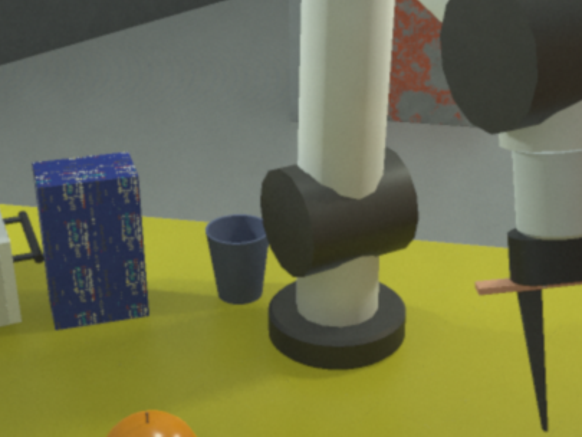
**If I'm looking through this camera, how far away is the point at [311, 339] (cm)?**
around 113.4 cm

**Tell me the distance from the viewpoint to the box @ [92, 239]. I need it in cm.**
around 118.2 cm

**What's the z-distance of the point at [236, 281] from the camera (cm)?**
around 124.2 cm

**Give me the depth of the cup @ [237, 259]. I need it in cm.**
around 122.6 cm

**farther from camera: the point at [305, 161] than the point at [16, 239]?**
no

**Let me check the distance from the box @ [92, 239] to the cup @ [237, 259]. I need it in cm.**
around 15.4 cm

